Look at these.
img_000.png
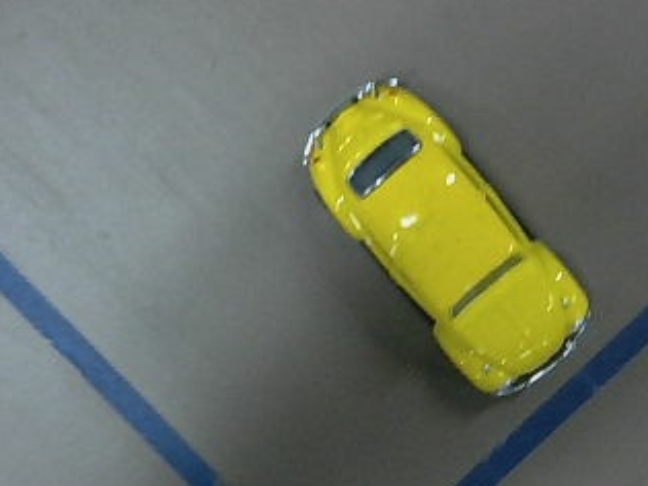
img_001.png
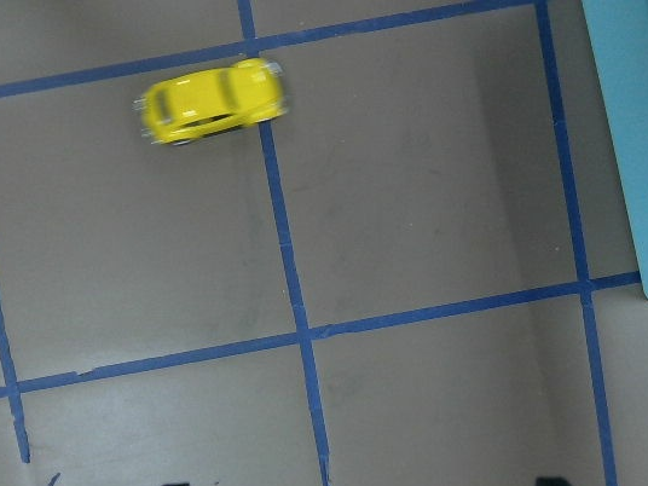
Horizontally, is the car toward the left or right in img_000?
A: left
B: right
B
